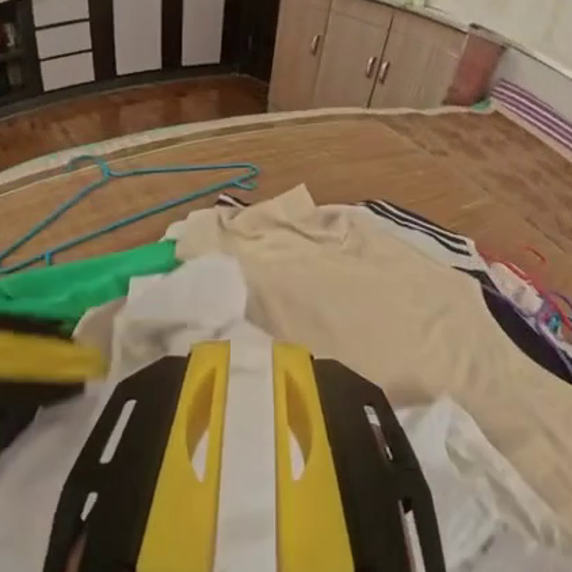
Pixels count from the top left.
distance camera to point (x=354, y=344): 16.2in
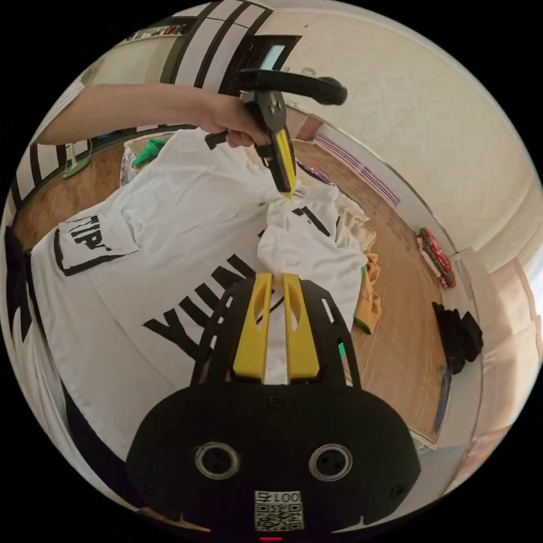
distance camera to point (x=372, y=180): 57.0in
